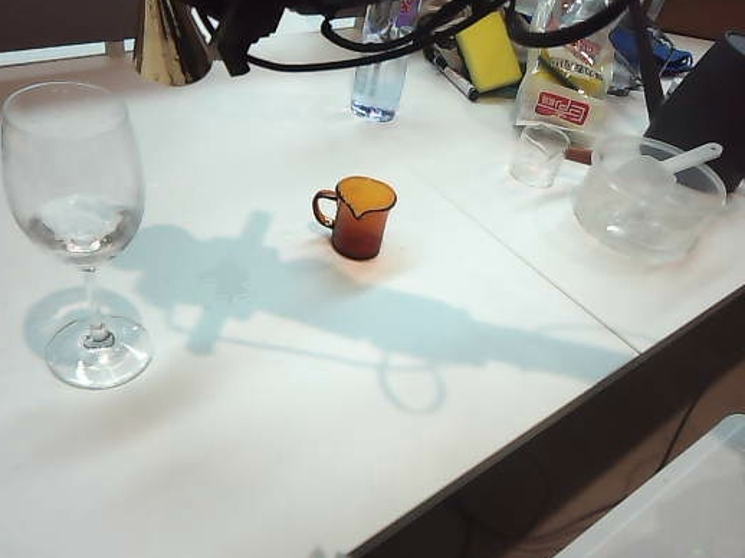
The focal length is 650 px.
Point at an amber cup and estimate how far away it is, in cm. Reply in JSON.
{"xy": [366, 202], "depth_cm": 63.5}
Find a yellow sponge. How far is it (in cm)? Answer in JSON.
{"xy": [486, 51], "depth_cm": 94.4}
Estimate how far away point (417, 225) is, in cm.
70.8
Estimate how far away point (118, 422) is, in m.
0.465
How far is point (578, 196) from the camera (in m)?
0.784
